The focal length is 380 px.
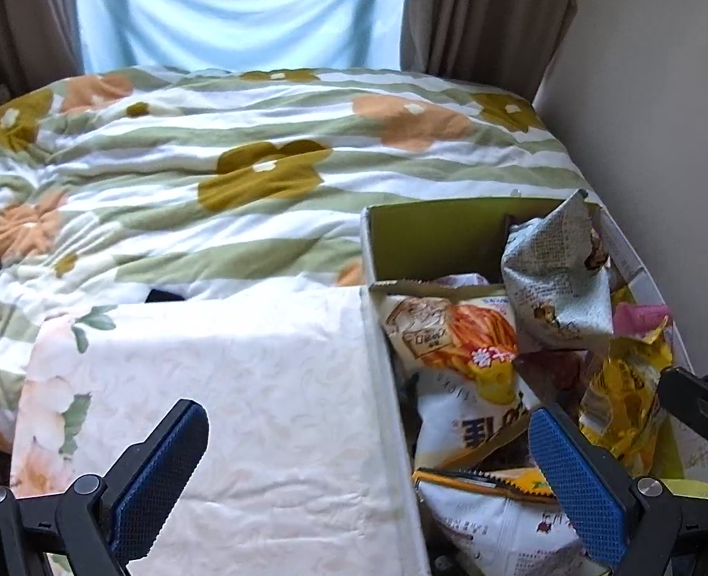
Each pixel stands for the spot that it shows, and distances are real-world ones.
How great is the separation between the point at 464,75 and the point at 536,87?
0.286m

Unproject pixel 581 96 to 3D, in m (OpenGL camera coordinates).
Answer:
(0.747, 0.644, -0.988)

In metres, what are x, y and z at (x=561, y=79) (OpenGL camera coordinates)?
(0.732, 0.756, -1.072)

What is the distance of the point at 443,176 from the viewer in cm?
83.5

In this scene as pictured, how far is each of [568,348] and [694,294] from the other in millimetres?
756

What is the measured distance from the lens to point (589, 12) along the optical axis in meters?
0.827

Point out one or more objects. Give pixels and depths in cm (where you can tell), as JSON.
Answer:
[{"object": "orange-and-white chip bag", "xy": [458, 344], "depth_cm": 21.2}, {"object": "flowered quilt", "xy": [186, 166], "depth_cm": 78.5}, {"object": "white floral pillow", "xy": [248, 443], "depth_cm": 30.8}, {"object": "open cardboard box", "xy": [380, 352]}, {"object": "grey crumpled bag", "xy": [557, 263], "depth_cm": 23.8}, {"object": "gold bag", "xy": [619, 400], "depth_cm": 16.2}]

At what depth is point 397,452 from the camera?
210 millimetres

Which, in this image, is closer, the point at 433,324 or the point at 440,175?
the point at 433,324

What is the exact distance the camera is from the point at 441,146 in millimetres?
882

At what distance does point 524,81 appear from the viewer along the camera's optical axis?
120.6 centimetres

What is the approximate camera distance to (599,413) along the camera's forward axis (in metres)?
0.176

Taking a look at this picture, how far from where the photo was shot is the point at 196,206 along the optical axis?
717 mm

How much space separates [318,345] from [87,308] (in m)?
0.291

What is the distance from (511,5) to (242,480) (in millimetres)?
1516

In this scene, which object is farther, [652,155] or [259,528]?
[652,155]

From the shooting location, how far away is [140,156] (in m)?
0.780
